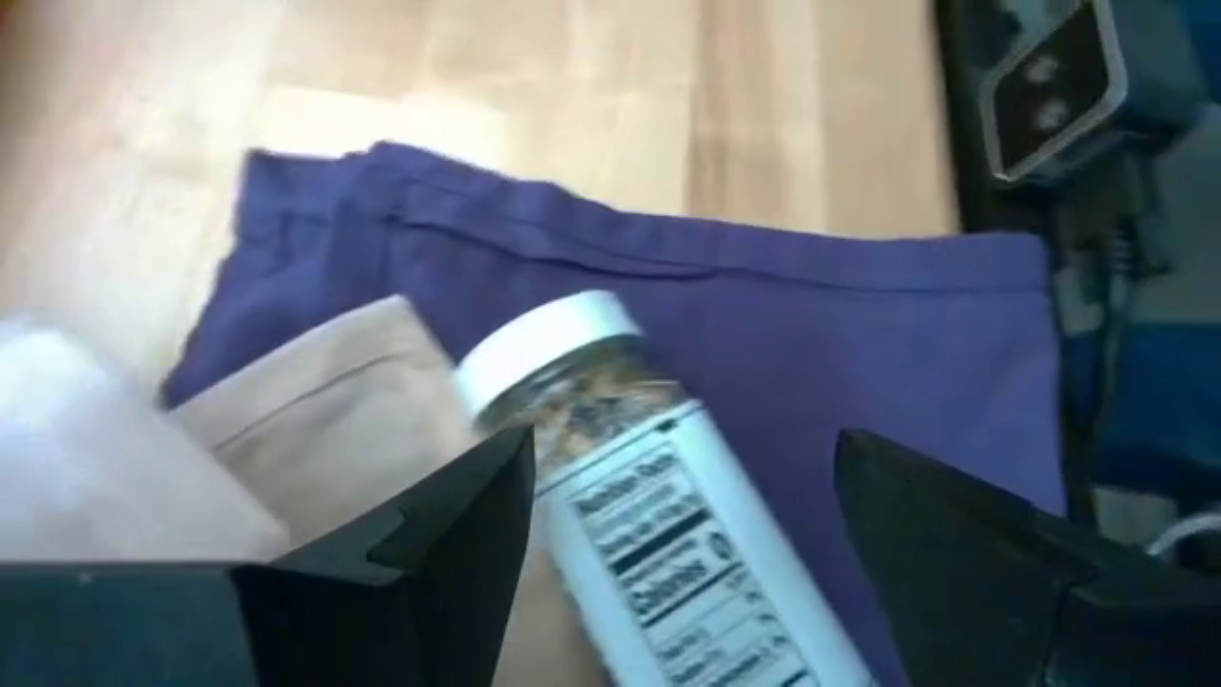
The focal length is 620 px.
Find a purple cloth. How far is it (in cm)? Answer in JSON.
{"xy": [802, 325], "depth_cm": 18.0}
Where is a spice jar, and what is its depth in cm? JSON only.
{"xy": [640, 504], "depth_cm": 12.0}
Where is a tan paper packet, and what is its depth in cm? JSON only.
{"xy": [334, 409], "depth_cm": 14.5}
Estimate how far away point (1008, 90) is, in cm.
19.9
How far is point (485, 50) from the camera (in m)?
0.212
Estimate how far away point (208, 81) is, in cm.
19.5
